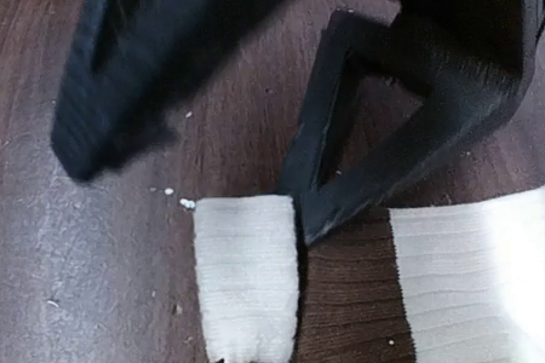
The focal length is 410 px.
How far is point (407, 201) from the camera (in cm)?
12.7
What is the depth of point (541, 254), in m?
0.116
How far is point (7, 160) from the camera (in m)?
0.130
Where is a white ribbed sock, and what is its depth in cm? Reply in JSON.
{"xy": [246, 235], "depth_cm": 11.6}
